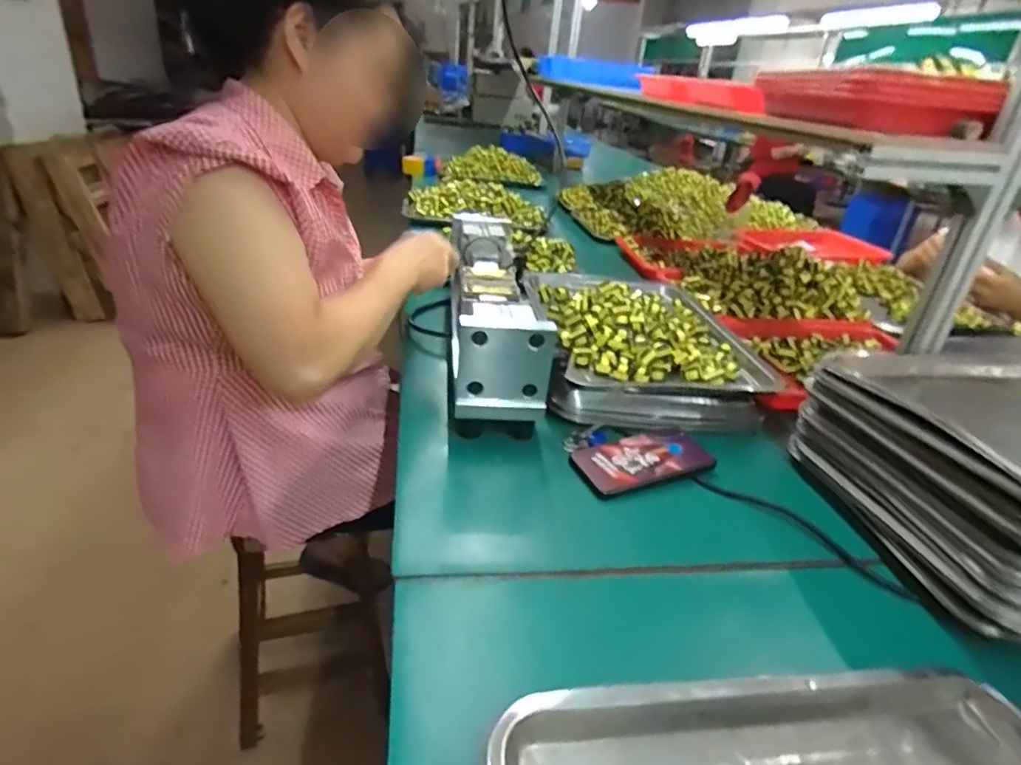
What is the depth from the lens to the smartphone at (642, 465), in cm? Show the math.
Opposite edges: (582, 477), (701, 446)
Actual size across the view ~ 13.4 cm
Apparent size = sqrt((701 - 582)**2 + (477 - 446)**2) = 123 px
Focal length ~ 570 px
Depth = focal length * actual size / apparent size = 570 * 13.4 / 123 = 62.1 cm
